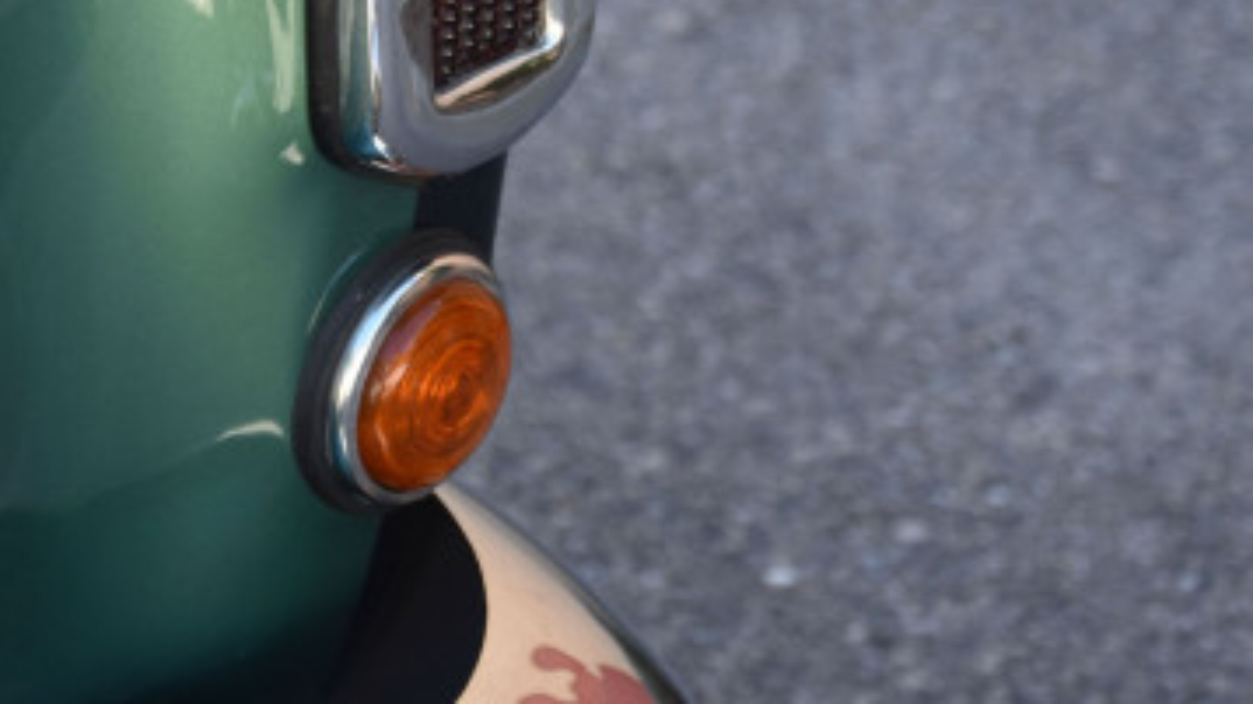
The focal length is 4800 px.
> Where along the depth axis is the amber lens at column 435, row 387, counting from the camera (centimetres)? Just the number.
106.2
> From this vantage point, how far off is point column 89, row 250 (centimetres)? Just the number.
100.0
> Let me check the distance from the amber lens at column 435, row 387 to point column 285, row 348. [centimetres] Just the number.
4.4
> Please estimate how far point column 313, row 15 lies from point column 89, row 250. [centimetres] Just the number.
6.9
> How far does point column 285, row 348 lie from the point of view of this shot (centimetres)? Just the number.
103.5
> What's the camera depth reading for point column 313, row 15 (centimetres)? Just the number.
101.8
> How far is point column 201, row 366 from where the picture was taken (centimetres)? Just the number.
102.2
